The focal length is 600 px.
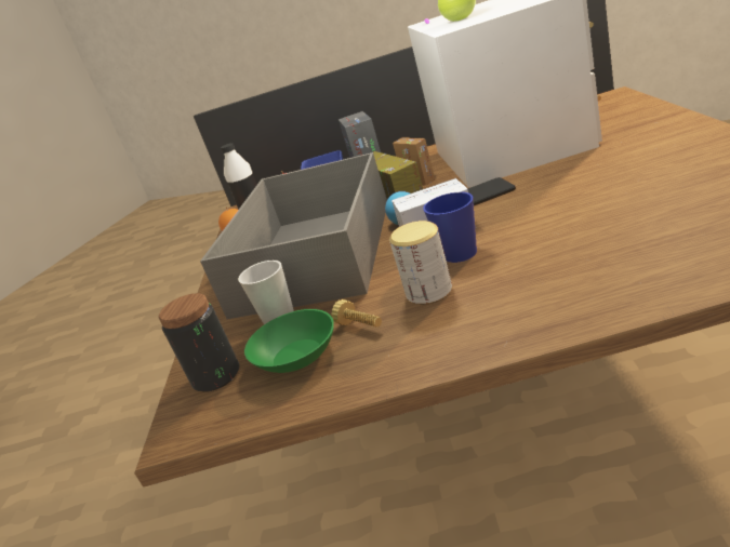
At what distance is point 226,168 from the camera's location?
139.1 centimetres

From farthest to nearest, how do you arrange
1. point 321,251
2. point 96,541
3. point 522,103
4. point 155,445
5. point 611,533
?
point 96,541 > point 611,533 > point 522,103 > point 321,251 > point 155,445

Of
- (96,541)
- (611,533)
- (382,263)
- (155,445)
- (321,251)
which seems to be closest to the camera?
(155,445)

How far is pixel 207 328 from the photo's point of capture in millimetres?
841

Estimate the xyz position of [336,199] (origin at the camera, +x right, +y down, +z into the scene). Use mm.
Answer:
(-63, -164, 1331)

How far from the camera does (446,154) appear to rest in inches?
55.57

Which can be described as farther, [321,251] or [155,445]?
[321,251]

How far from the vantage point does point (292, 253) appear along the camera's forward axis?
97.9 centimetres

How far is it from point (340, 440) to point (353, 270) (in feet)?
3.456

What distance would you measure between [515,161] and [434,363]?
627mm

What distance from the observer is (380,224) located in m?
1.205

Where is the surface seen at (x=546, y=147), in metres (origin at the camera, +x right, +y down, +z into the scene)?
(0.379, -0.263, 1.252)

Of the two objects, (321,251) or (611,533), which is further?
(611,533)

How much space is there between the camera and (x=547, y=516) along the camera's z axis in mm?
1462

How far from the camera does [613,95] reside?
152.9cm

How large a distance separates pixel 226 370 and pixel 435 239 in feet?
1.176

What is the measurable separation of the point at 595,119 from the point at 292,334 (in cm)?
78.0

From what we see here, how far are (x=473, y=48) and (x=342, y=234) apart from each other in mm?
484

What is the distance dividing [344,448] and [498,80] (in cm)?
118.6

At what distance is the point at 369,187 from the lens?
1.170 meters

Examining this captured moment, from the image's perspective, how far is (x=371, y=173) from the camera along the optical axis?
1215 millimetres

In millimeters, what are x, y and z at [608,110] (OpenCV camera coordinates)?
(586, -392, 1442)

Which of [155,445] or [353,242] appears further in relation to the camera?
[353,242]
